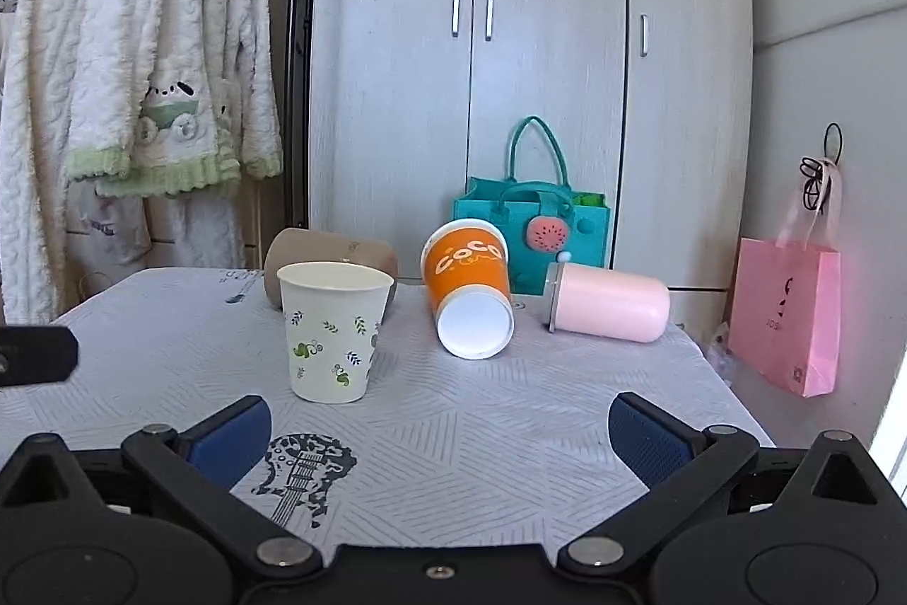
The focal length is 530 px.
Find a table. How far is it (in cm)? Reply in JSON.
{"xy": [502, 445], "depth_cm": 30.2}
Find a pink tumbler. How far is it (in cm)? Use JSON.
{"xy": [611, 307], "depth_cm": 45.0}
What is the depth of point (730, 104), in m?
1.11
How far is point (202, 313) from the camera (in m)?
0.47
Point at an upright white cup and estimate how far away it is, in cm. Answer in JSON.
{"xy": [332, 332], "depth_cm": 31.7}
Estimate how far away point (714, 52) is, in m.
1.07
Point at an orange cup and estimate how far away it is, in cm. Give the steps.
Pixel: (468, 274)
Opposite edges: (427, 293), (510, 286)
Span in the image = √((510 - 427)² + (293 - 286)²) = 83 px
Physical span ≈ 7.0 cm
Distance from the camera = focal length · physical span / span in the image = 530 · 7.0 / 83 = 44.7 cm
